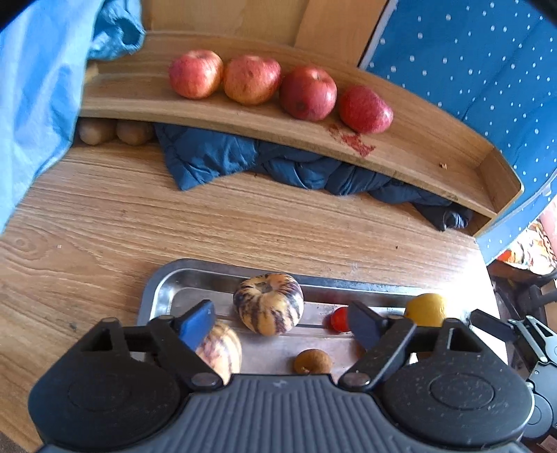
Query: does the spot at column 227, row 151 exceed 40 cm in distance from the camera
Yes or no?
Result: No
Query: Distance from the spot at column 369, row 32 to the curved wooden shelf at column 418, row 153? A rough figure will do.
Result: ~18 cm
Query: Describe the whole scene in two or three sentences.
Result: A row of four red apples sits on a curved raised shelf at the back, with a dark blue cloth bunched up beneath it. Nearer the camera, a tray holds a striped squash and several other small round items, partly hidden by the black gripper. Blue fabric hangs at the left, and a blue cloth with white dots is at the upper right.
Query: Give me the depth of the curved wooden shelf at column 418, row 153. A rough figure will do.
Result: It's roughly 31 cm from the lens.
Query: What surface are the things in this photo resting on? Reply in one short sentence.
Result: They are on a wooden tabletop with a visible grain.
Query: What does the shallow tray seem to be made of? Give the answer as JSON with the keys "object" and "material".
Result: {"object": "shallow tray", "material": "metal"}
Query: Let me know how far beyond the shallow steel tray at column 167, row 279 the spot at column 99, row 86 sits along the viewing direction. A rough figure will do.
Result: Approximately 4 cm.
